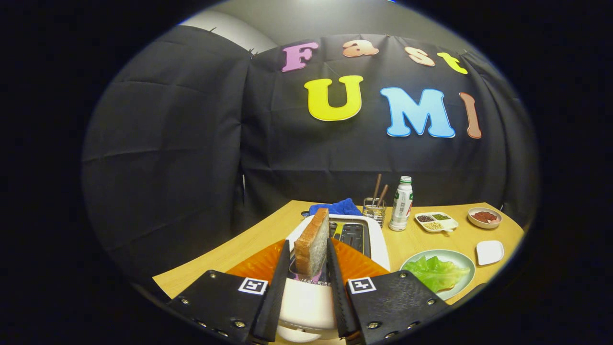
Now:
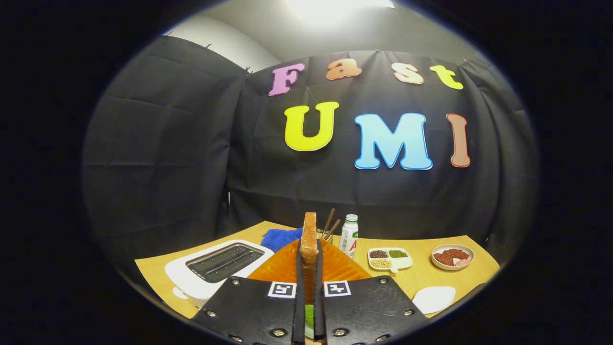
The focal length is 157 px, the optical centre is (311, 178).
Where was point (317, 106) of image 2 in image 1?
[340, 79]
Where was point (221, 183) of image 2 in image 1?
[234, 165]
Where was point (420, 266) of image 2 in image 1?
[463, 226]
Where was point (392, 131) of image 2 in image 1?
[417, 103]
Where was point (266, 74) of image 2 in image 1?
[275, 53]
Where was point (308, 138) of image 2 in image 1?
[335, 108]
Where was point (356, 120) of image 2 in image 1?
[382, 92]
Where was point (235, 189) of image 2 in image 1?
[252, 169]
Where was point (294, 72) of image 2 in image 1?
[307, 49]
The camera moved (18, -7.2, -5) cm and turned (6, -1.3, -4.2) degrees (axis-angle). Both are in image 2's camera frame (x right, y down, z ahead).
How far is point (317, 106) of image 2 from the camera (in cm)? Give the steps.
Same point in image 1: (340, 79)
Lens distortion: too large to triangulate
Estimated depth ≈ 78.1 cm
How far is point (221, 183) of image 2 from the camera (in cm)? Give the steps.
Same point in image 1: (234, 165)
Lens distortion: too large to triangulate
Estimated depth ≈ 99.0 cm
